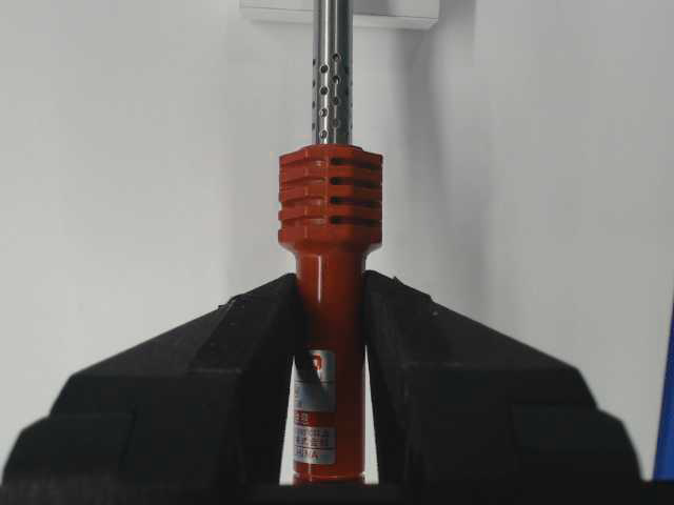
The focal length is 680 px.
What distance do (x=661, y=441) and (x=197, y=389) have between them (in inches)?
7.98

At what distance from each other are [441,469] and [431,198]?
0.155 meters

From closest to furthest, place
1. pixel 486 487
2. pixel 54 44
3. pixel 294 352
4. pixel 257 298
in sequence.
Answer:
1. pixel 486 487
2. pixel 257 298
3. pixel 294 352
4. pixel 54 44

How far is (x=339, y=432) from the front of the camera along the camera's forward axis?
147 millimetres

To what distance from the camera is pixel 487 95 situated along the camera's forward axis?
215mm

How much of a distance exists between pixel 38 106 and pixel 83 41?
0.079ft

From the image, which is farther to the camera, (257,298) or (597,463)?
(257,298)

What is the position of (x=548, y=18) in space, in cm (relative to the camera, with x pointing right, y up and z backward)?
(6.7, 7.6, -21.3)

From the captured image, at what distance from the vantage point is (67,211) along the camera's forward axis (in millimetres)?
212

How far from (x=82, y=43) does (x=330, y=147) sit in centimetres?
10.0

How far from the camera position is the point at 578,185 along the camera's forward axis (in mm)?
221

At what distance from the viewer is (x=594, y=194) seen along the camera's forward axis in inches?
8.71

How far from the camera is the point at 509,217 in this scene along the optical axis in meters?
0.220

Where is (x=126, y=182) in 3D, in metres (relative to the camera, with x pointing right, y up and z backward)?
(-0.064, 0.025, -0.212)

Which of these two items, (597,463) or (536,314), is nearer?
(597,463)

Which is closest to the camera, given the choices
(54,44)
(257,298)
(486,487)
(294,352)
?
(486,487)

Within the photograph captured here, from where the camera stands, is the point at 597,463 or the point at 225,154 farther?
the point at 225,154

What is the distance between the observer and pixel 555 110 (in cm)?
21.7

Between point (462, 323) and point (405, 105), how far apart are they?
12.1 centimetres

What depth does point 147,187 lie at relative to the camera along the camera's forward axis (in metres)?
0.212

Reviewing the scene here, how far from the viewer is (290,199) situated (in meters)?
0.155

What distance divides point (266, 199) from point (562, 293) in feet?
0.332

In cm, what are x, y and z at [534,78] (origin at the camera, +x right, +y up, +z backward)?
(6.3, 5.8, -21.5)
